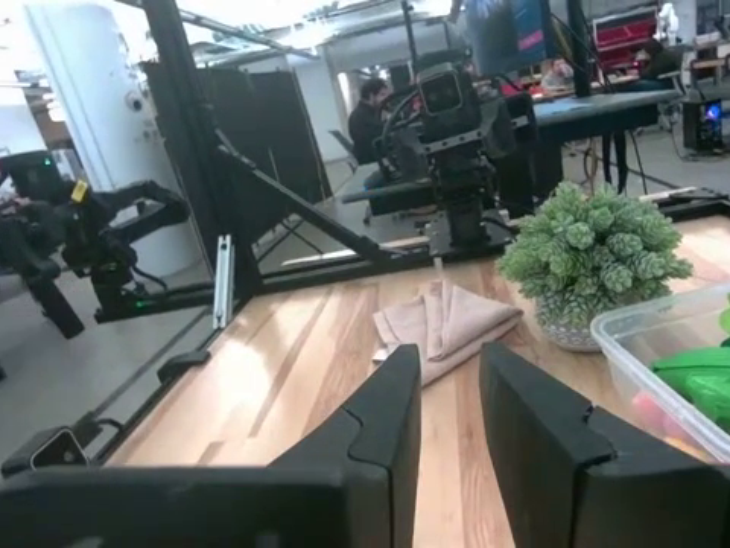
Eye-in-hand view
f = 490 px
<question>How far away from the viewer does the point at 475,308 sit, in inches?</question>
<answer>around 20.7 in</answer>
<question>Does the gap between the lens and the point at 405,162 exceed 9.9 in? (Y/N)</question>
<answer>Y</answer>
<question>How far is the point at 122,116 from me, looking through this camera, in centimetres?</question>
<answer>around 410.7 cm</answer>
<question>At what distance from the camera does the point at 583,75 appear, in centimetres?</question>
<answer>around 151.3 cm</answer>
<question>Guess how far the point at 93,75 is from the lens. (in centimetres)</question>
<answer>around 393.6 cm</answer>
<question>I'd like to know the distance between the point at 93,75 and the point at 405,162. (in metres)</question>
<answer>around 4.206 m</answer>
